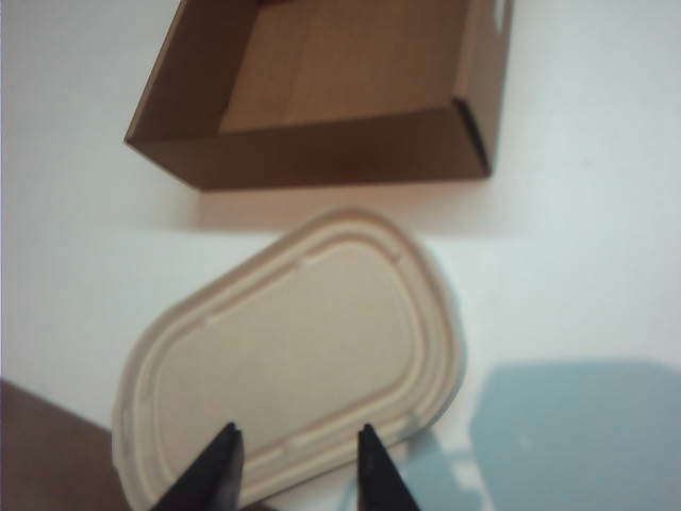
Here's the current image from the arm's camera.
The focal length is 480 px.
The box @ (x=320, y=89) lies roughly 27 centimetres from the fingertips.
